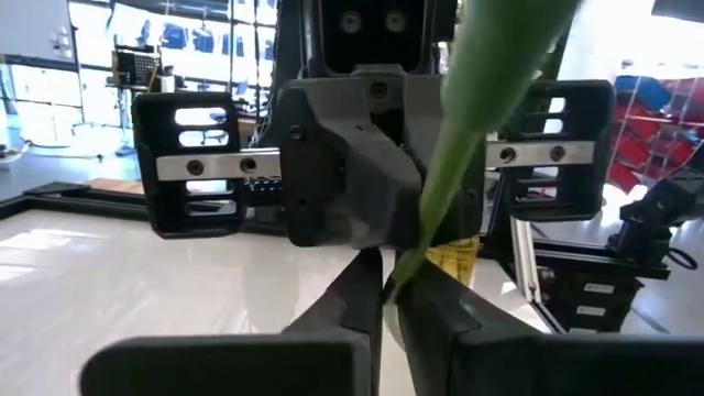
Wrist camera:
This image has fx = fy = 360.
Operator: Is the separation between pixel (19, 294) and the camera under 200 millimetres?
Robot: Nope.
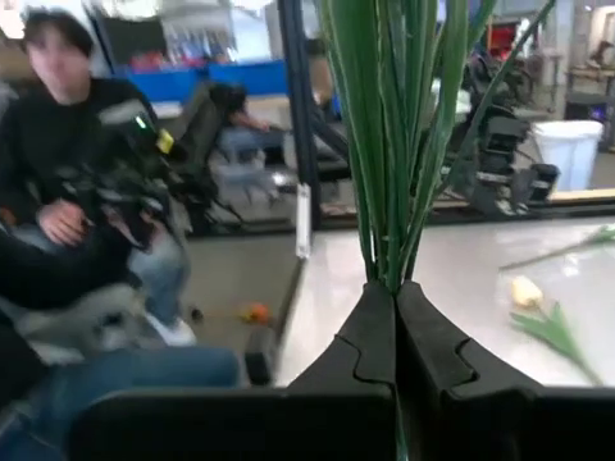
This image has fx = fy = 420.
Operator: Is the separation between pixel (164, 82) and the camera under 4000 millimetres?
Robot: Yep.
